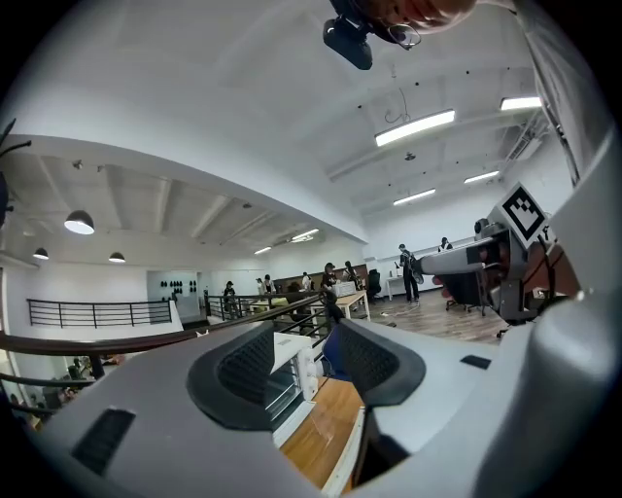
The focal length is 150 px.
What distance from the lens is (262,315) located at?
3.974 ft

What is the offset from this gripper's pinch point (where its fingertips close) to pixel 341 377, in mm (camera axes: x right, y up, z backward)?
(273, -1017, -865)

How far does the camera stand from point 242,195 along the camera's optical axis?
1.39 m

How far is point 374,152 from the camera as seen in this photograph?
249.6 centimetres

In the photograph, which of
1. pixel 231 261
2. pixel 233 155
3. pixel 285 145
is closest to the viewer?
pixel 233 155

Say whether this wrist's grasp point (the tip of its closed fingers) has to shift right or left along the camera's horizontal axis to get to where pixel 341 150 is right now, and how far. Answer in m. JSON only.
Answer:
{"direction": "right", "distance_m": 0.684}

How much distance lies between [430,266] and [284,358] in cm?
43.1

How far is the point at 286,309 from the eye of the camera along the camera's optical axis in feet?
4.63

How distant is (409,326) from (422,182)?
159.25 inches

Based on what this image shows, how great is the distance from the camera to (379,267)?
16.547 ft

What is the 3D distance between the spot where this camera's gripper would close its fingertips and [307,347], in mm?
476

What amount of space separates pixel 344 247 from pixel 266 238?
341.8 centimetres

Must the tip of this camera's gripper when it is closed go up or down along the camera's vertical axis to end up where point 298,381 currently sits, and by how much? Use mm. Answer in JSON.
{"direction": "down", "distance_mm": 420}

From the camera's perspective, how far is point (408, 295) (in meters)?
3.67

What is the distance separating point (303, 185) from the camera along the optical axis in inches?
87.32

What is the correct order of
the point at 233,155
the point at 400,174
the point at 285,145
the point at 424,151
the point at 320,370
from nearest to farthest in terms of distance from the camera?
the point at 233,155, the point at 320,370, the point at 285,145, the point at 424,151, the point at 400,174

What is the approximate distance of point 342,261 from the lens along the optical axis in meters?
5.76

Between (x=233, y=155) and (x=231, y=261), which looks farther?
(x=231, y=261)

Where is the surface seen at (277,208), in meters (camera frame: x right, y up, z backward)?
(-0.384, 0.517, -1.802)

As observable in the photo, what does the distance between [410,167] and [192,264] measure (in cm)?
832.6

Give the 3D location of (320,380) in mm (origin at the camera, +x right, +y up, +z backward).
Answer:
(58, -617, -551)

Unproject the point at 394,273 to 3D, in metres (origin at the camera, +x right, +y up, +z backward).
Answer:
(3.079, -0.875, -4.769)

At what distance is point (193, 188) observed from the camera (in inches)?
117.82

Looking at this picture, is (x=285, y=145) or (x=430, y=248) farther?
(x=430, y=248)

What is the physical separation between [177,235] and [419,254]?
364.81 inches

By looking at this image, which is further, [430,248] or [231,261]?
[231,261]

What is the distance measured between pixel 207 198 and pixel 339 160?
3581mm
